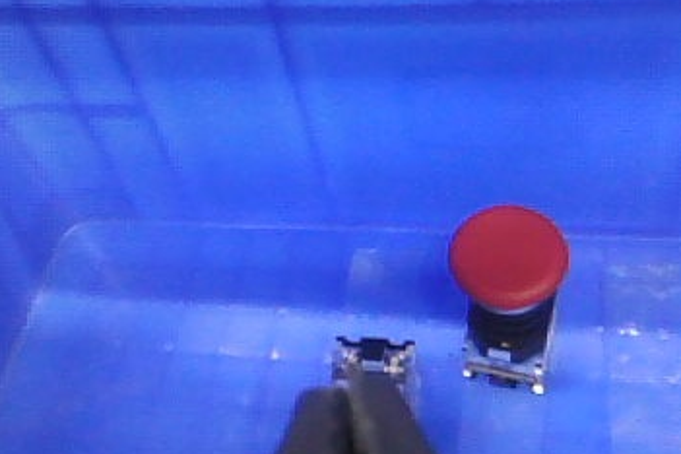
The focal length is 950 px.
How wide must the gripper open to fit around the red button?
Roughly 37 mm.
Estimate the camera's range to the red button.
The camera is 309 mm from the red button.
